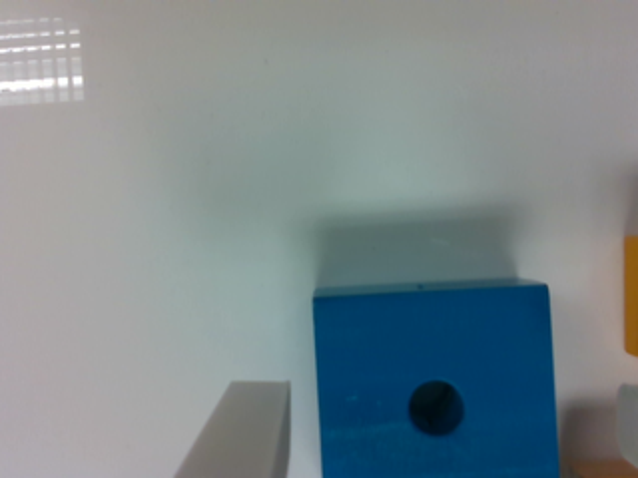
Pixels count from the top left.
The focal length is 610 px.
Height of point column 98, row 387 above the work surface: 0in
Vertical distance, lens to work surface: 8in
